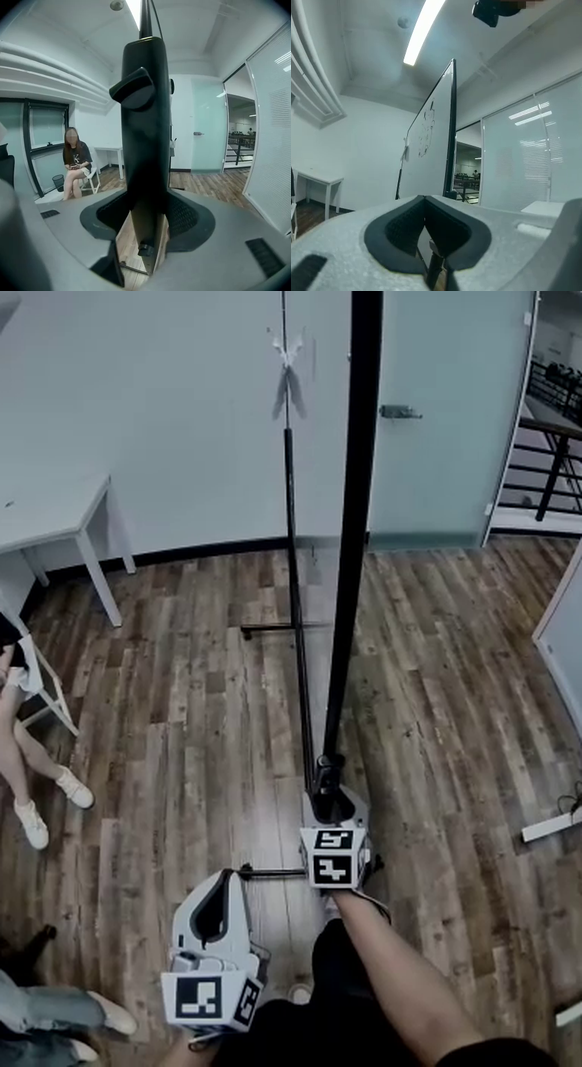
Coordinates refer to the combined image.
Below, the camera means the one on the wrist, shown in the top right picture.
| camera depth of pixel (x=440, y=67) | 2.1 m |
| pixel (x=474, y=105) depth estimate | 2.5 m |
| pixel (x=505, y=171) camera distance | 1.5 m |
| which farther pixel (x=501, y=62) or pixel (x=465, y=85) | Pixel (x=465, y=85) |
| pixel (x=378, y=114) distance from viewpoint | 2.1 m |
